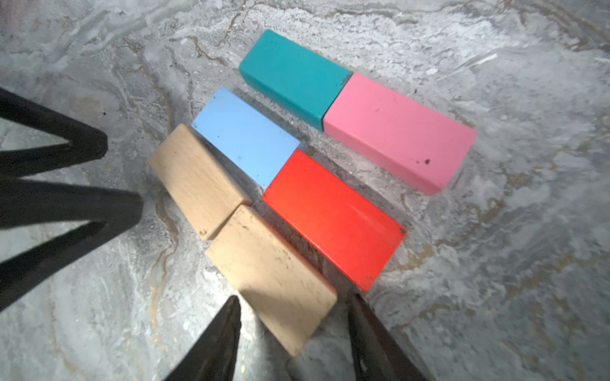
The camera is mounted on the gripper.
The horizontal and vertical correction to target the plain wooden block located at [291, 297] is 2 mm to the left and 11 mm up.
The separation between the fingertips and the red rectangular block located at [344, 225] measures 41 mm.
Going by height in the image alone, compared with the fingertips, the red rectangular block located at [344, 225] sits higher.
